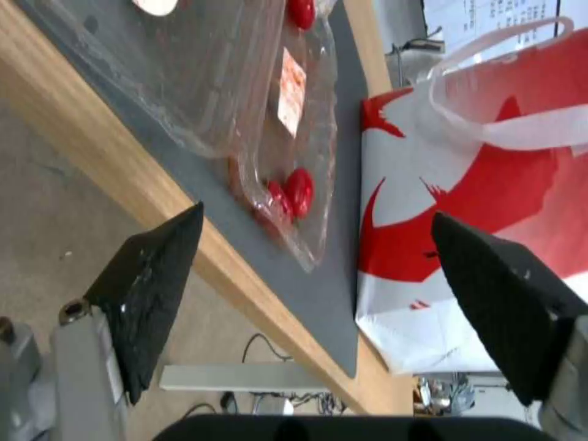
> Is it the spot at x=190, y=64 or the spot at x=226, y=346 that's farther from the camera? Reply in plain English.
It's the spot at x=226, y=346.
> How far back from the lens is the spot at x=294, y=403 in cm? Reply in plain English.
The camera is 139.9 centimetres from the spot at x=294, y=403.
> How far from the camera would you say the spot at x=145, y=296 is in cm? Reply in plain English.
8.4 centimetres.
